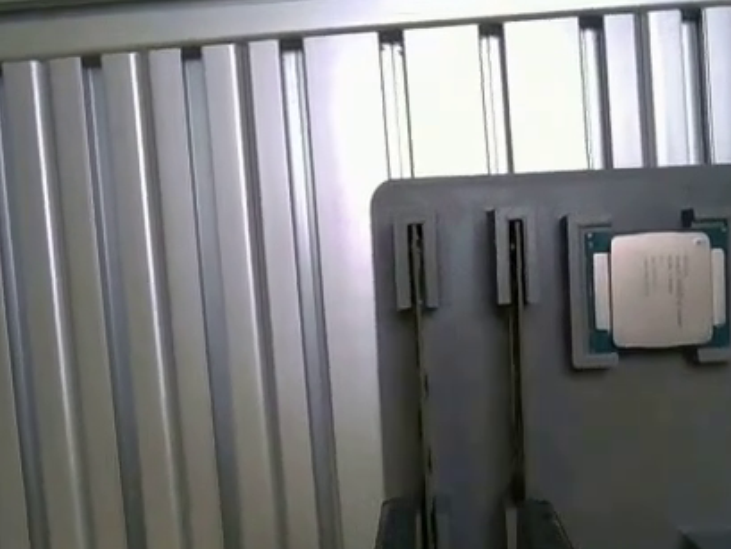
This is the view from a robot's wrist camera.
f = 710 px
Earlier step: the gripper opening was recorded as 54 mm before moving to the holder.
Input: Distance of point x=438, y=431 from camera < 49 centimetres?
Output: Yes.
Input: Tell me the distance between the processor chip at x=662, y=290 and the grey fixture plate at x=626, y=472.
Output: 7.3 centimetres.
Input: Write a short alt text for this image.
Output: Computer parts in a grey holder
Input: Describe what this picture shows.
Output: A dark grey holder with a square processor chip and two thin upright boards in slots sits on a ribbed silver metal surface, with black gripper tips at the bottom edge.
Input: Point x=358, y=260 is less than 10 centimetres from camera, true?
Output: No.
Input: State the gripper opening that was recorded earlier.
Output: 54 mm
